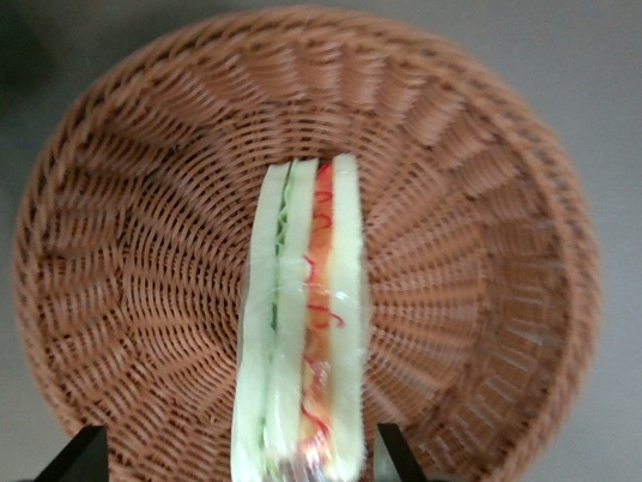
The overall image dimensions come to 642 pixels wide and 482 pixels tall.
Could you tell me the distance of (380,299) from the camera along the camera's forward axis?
0.921 feet

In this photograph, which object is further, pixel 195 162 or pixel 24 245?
pixel 195 162

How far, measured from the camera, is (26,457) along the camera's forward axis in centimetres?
32.6

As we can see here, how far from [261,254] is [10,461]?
0.273m

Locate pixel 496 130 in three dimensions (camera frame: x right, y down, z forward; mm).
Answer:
(83, -53, 224)

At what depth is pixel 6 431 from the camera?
0.321 metres

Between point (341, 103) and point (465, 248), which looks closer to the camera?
point (341, 103)

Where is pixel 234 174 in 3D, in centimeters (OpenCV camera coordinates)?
(-5.0, -3.8, 26.5)

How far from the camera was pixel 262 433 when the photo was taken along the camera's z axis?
0.188 metres

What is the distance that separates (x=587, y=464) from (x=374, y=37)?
30.7 cm

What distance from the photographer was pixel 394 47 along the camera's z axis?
0.209 m

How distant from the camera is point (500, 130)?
0.222 metres

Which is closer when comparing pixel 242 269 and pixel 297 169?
pixel 297 169

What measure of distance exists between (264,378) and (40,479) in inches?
3.82

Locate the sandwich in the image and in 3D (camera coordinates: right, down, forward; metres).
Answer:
[301, 333], at (-0.009, 0.040, 0.199)

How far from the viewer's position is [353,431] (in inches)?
7.48

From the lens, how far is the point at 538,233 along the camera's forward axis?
23.6cm

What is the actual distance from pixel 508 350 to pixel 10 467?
1.169ft
